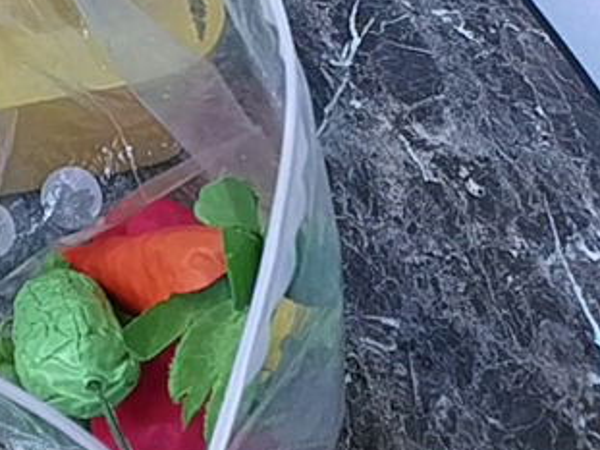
<question>Pixel (x=433, y=99) vs pixel (x=504, y=362): is the first one nearer the camera? True or false?</question>
<answer>False</answer>
<question>From the camera, how far is pixel (x=533, y=379)? (in centimeters)</question>
<answer>Roughly 42.5 centimeters from the viewpoint.</answer>
<question>Say which is more distant from the camera: pixel (x=348, y=323) or pixel (x=369, y=109).</question>
<answer>Pixel (x=369, y=109) is further away.</answer>
<question>What's the camera's distance to pixel (x=572, y=238)? (in centimeters)</question>
<answer>Around 48.1 centimeters.</answer>
<question>Give me the range from the camera to pixel (x=342, y=157). (in centimeters)</question>
<answer>About 47.4 centimeters from the camera.</answer>
<question>I need the actual distance from pixel (x=342, y=157) to pixel (x=369, y=109), not the on-screen one. (in centimeters)</question>
<answer>5.2 centimeters or so.</answer>
